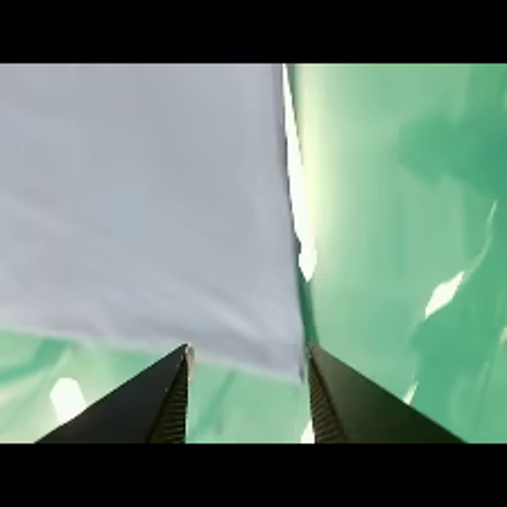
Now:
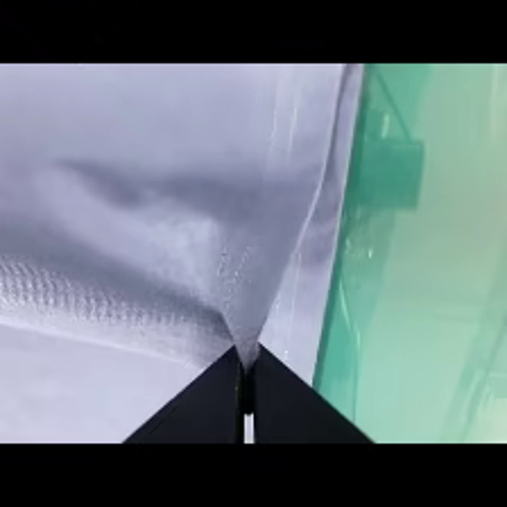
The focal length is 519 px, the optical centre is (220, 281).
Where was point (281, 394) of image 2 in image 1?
on the gripper
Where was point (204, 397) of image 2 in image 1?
on the gripper
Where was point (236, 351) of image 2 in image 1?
on the gripper
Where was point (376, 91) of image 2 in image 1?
out of view
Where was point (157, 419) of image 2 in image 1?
on the gripper
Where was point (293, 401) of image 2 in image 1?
on the gripper
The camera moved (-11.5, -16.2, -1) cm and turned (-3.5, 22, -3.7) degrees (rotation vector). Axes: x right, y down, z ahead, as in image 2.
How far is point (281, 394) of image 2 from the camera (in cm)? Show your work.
Same point in image 1: it moves with the camera, so can't triangulate
Depth by eye ≈ 12.6 cm
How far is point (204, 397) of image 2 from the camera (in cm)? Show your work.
Same point in image 1: it moves with the camera, so can't triangulate
Depth by eye ≈ 12.4 cm
